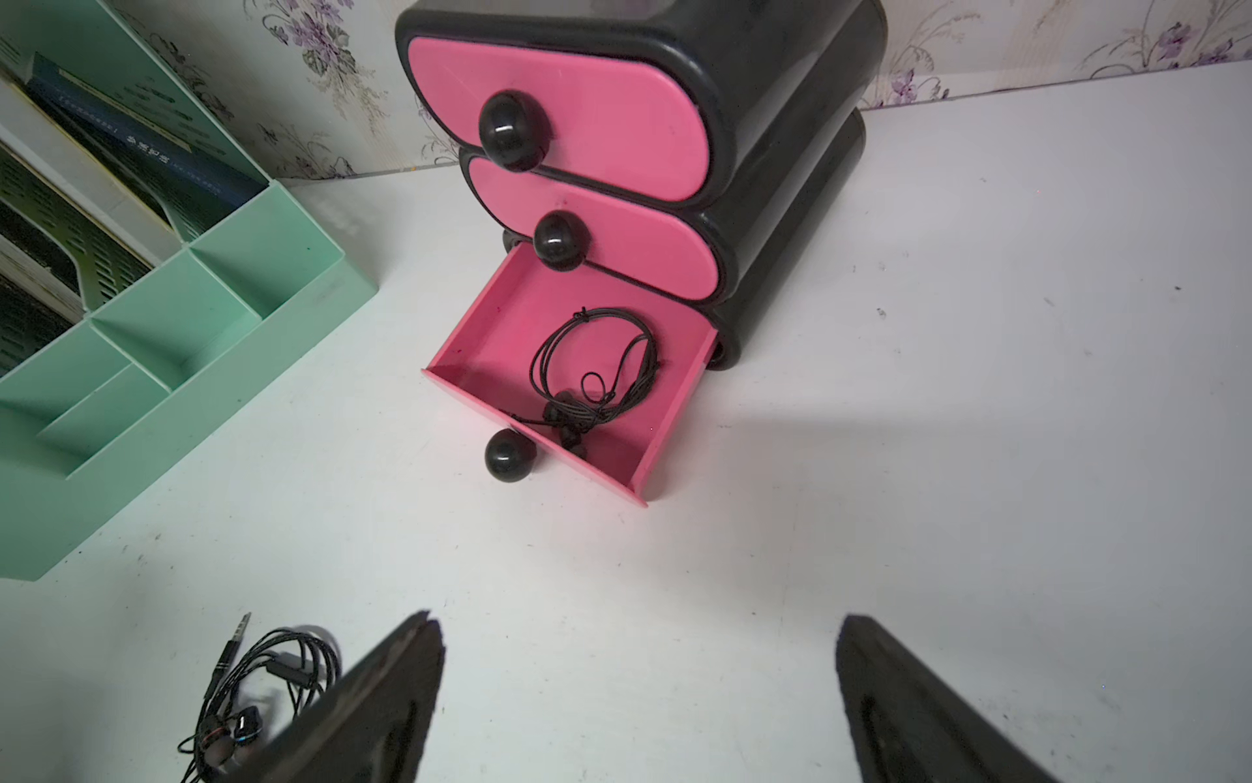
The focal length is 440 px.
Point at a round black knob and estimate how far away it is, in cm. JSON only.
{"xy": [515, 132], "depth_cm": 18.5}
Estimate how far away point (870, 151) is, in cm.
36.0
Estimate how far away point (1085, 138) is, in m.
0.32
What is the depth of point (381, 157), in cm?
54.2
